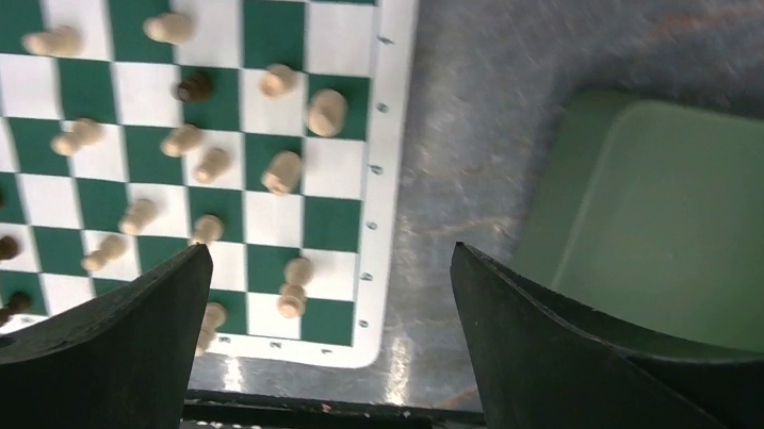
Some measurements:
(1) To measure how far the pale pawn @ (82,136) is from the gripper, holding the tape's zero end at the pale pawn, which way would the tape run as seen from the camera, left or right?
Solution: right
(2) Seen from the camera, would moving rightward make the gripper's sideways miss of the pale pawn worse?
Solution: yes
